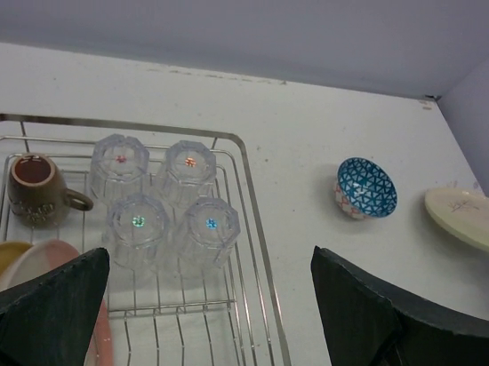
Question: Which horizontal direction in the frame leads the brown mug to the dish rack seen at (201, 354)? Answer in JSON.
Answer: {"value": "right"}

Question: If we drive the gripper forward 3.7 centimetres, do the fingertips go past the point where they'd be even with the dish rack seen at (201, 354)? Answer in JSON.
Answer: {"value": false}

Question: Which vertical direction in the image is the brown mug from the dish rack seen at (201, 354)? Answer up or down. Answer in JSON.
Answer: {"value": "up"}

